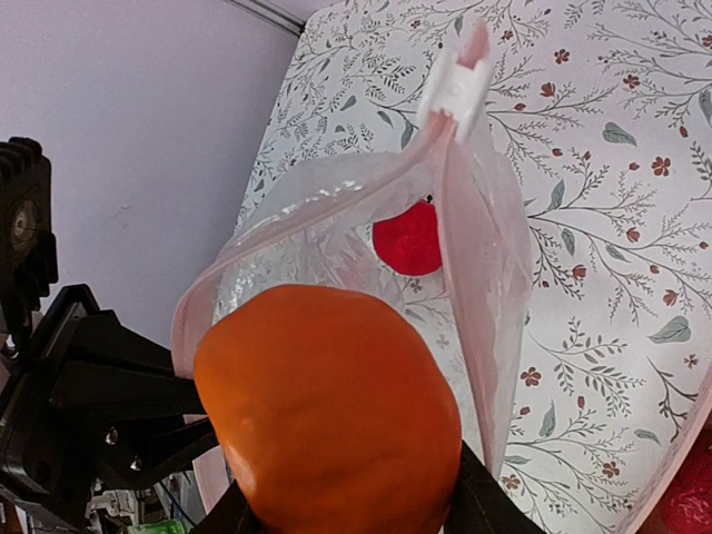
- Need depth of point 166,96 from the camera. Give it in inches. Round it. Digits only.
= 22
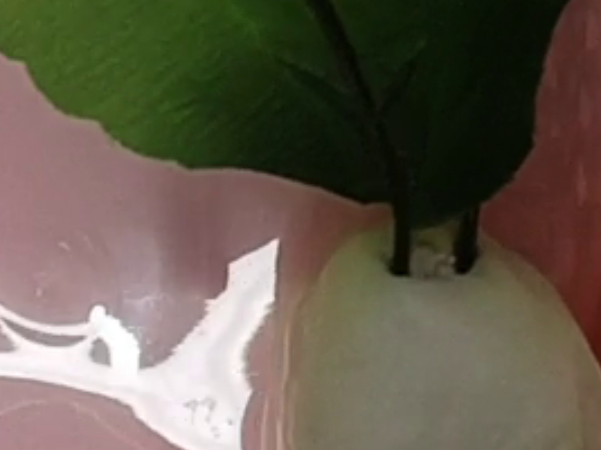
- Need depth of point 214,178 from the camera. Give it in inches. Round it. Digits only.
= 5
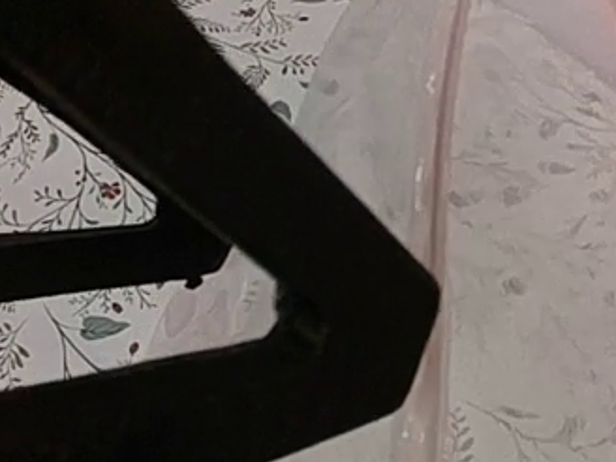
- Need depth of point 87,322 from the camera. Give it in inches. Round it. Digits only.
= 16
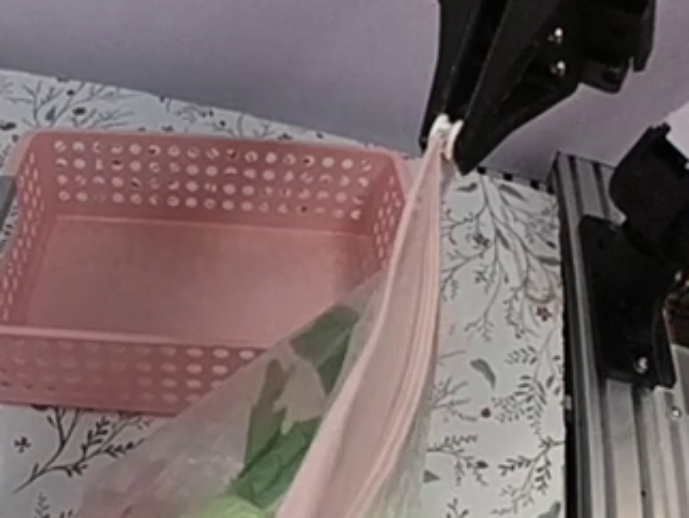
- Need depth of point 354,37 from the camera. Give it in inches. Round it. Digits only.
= 28
